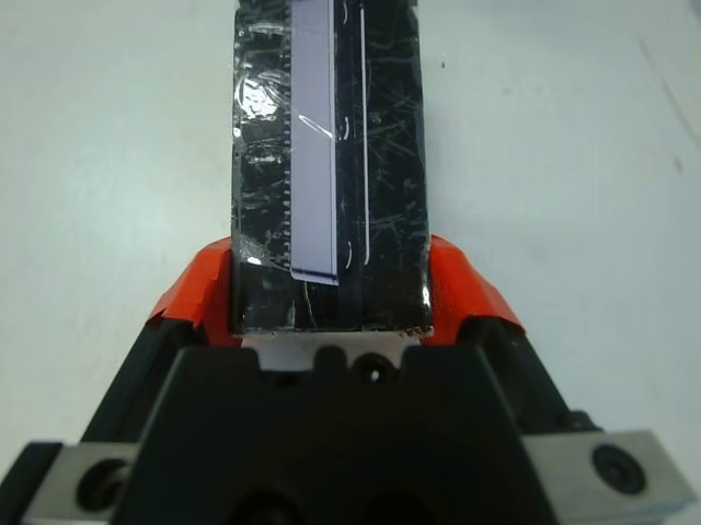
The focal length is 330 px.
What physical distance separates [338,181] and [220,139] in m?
0.074

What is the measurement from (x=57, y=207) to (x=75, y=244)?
19mm

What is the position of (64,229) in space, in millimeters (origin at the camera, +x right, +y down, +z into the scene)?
(-108, -19, 133)

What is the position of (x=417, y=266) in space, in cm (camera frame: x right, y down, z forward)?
(2.8, -0.3, 10.3)

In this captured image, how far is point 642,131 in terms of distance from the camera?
167 mm

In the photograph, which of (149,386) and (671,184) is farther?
(671,184)

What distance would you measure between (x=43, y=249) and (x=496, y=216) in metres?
0.191

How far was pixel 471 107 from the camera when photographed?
16.3cm

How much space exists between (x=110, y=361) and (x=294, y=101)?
0.114 m

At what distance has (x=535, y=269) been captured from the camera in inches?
5.59

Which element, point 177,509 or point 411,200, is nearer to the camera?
point 177,509

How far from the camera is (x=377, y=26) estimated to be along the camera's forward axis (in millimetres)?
114

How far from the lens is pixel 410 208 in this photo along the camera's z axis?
10.6cm

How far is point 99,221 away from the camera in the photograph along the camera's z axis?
0.443ft

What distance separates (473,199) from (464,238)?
2.0 centimetres

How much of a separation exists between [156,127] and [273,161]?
0.256ft

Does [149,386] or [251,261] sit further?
[251,261]

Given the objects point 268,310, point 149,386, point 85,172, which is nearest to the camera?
point 149,386

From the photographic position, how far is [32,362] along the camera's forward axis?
0.389 feet

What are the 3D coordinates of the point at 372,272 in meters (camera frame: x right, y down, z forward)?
(0.014, -0.001, 0.103)

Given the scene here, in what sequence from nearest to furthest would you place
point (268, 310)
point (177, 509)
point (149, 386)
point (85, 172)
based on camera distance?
point (177, 509) < point (149, 386) < point (268, 310) < point (85, 172)

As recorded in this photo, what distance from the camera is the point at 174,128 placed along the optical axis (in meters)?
0.149

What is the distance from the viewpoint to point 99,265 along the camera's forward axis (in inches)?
5.12
